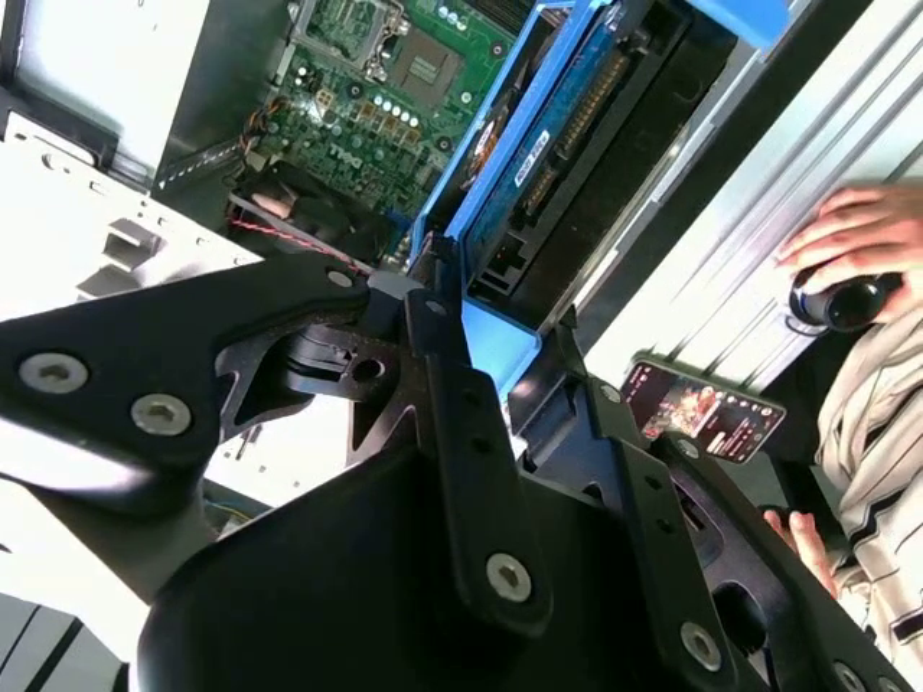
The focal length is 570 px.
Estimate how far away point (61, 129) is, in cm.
29.1
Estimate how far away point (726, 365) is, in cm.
53.5
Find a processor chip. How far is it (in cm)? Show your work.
Pixel: (427, 65)
Endpoints: (398, 53), (451, 85)
Apparent size = √((451 - 398)² + (85 - 53)²) = 62 px
Actual size ≈ 4.3 cm
Depth = focal length × actual size / apparent size = 570 × 4.3 / 62 = 39.5 cm
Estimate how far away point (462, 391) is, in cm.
9.2
